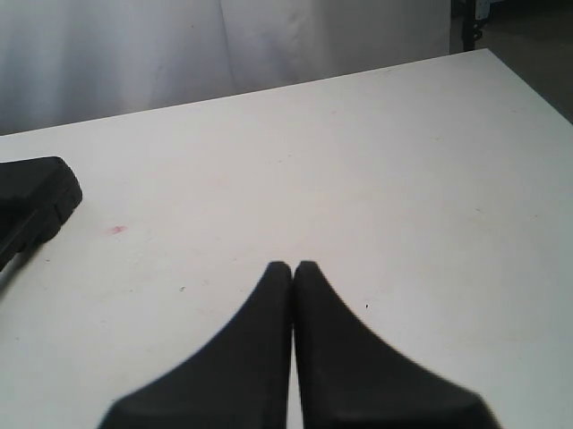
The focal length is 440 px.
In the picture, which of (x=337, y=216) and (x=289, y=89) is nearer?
(x=337, y=216)

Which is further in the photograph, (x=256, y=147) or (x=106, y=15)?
(x=106, y=15)

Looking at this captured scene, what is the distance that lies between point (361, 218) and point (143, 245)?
0.684 feet

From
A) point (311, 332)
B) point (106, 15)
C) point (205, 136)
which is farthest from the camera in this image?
point (106, 15)

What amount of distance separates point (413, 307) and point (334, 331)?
25.6 cm

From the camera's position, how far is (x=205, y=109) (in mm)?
650

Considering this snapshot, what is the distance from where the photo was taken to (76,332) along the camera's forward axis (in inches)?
13.92

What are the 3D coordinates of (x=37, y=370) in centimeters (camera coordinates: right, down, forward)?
(-18.4, 12.9, 33.1)

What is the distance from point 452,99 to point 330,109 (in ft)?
0.490

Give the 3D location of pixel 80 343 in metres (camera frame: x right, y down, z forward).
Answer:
(-0.158, 0.114, 0.344)

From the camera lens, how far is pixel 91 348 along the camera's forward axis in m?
0.339

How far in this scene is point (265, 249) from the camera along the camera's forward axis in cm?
39.0

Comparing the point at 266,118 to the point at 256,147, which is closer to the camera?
the point at 256,147

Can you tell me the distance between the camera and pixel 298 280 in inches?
4.06

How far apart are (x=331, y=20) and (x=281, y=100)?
0.824ft

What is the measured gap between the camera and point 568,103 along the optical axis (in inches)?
70.82

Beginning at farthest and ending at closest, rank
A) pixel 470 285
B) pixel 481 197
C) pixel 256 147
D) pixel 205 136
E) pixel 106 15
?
pixel 106 15 > pixel 205 136 > pixel 256 147 > pixel 481 197 > pixel 470 285

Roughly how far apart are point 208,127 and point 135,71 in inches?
11.67

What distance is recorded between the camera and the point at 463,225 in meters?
0.371

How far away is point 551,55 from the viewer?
2156 millimetres

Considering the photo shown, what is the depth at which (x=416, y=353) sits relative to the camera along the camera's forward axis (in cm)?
28.8

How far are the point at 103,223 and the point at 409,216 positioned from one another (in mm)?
310

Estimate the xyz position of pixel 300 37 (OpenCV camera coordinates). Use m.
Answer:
(0.027, -0.282, 0.786)
